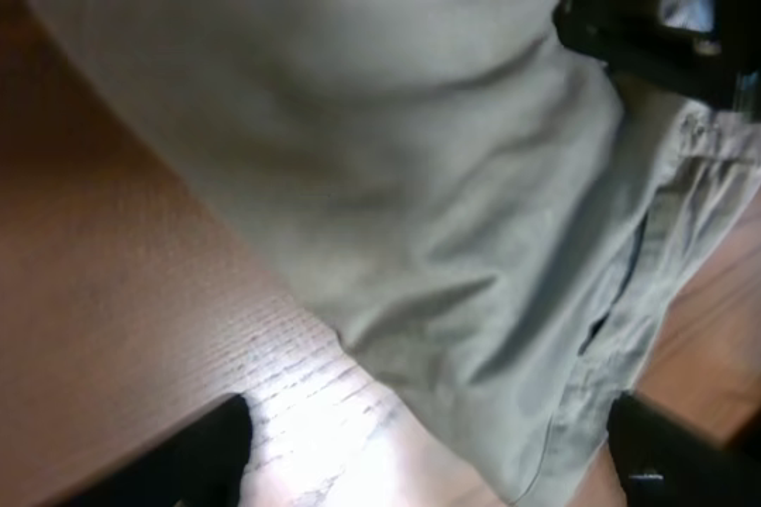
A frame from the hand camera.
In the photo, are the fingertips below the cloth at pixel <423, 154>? yep
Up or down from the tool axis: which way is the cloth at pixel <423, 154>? up
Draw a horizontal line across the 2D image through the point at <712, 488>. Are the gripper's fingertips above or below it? above
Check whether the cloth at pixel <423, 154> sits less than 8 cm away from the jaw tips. nope
